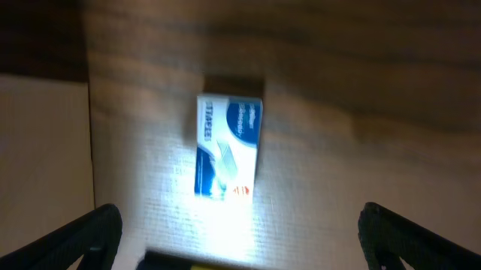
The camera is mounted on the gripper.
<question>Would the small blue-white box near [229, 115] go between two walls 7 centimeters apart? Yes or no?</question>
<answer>yes</answer>
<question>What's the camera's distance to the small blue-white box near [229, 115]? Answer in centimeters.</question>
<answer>11.4</answer>
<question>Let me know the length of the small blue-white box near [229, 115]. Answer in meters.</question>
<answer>0.053</answer>
